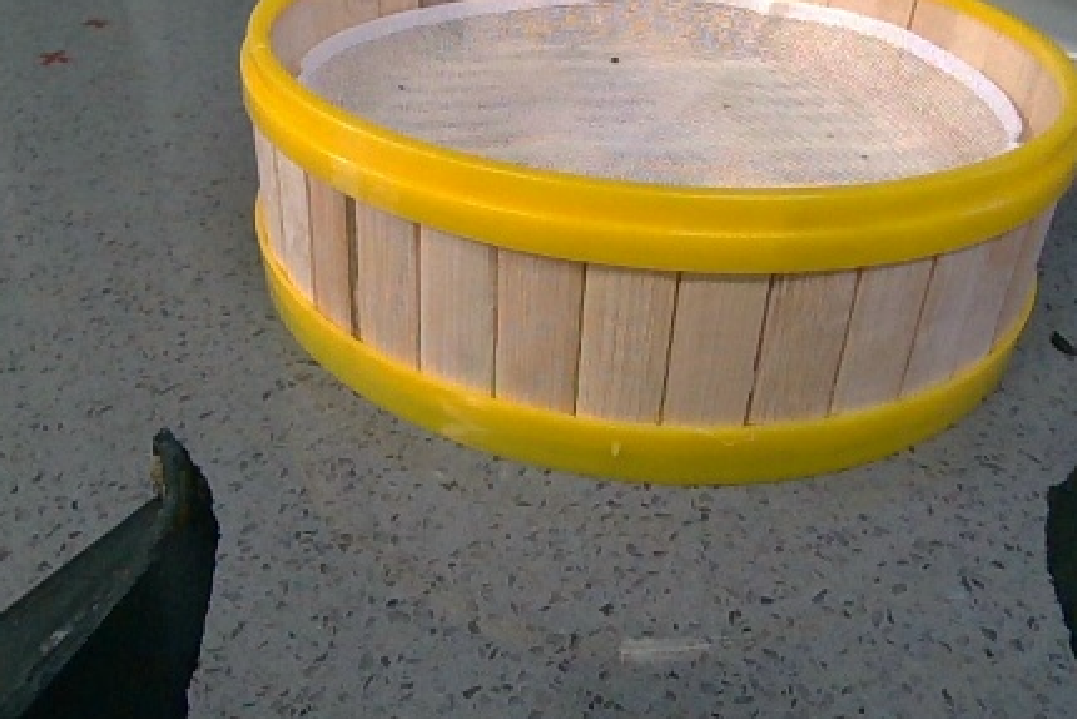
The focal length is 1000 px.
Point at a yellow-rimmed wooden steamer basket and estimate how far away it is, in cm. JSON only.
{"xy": [569, 321], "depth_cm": 19.3}
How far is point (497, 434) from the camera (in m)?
0.212
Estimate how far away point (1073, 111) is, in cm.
22.4
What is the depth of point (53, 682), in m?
0.071
